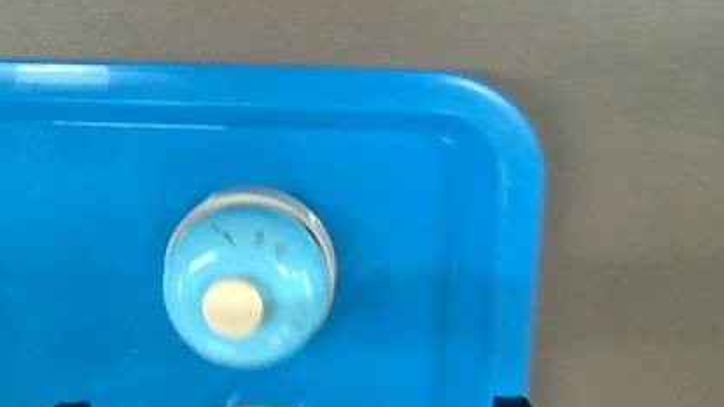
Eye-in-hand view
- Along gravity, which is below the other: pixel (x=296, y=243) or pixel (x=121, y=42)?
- It's pixel (x=121, y=42).
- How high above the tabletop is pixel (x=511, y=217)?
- It's 0.031 m up.
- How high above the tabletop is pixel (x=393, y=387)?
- It's 0.000 m up.
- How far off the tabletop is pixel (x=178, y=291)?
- Its height is 0.040 m.
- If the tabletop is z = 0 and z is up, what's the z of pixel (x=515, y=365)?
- Its height is 0.032 m.
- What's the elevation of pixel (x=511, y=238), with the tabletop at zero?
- Its height is 0.031 m.
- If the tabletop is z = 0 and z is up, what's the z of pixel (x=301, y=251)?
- Its height is 0.031 m.
